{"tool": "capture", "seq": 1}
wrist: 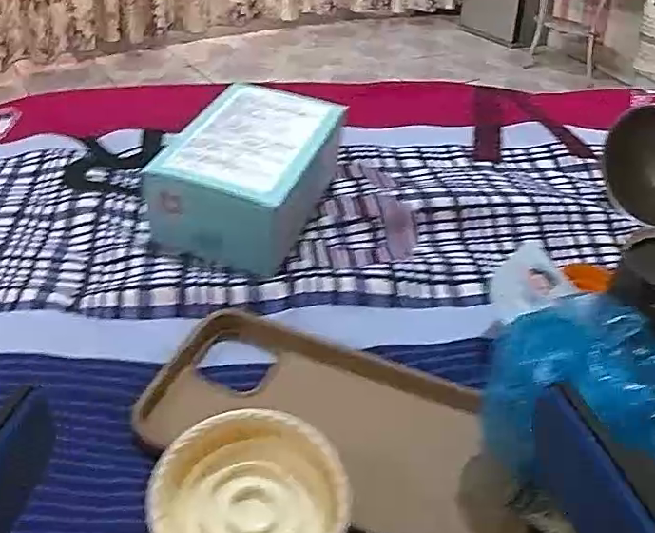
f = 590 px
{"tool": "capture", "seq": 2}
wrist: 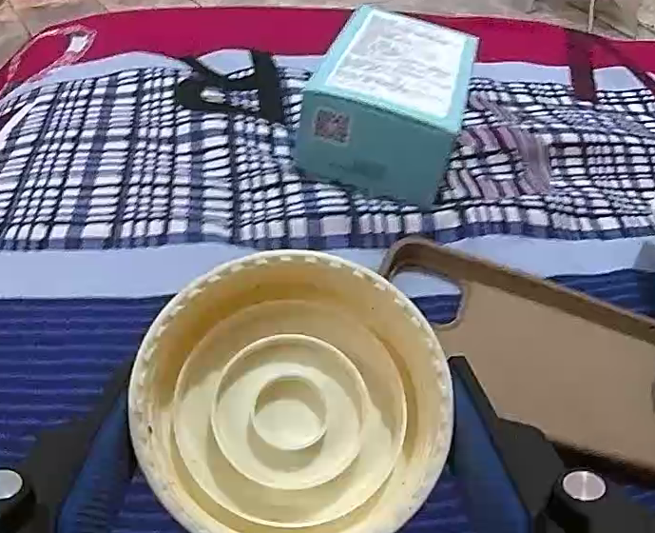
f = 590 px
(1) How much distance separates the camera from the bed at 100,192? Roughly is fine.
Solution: 25 centimeters
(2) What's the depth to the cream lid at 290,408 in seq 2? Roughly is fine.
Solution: 11 centimeters
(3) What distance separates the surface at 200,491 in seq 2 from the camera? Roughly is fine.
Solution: 10 centimeters
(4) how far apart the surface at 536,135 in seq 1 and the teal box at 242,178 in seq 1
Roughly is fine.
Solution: 24 centimeters
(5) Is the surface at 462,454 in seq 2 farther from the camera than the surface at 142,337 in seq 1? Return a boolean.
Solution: false
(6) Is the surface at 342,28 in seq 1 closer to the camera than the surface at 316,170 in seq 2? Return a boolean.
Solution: false
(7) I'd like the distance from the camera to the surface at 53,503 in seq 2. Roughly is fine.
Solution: 7 centimeters
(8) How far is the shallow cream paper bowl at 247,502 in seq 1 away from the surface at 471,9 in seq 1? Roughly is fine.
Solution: 292 centimeters
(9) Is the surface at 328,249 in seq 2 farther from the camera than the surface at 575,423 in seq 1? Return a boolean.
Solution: true
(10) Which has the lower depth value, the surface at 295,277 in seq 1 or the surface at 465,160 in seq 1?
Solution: the surface at 295,277 in seq 1
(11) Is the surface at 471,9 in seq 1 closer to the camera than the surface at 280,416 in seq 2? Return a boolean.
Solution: false
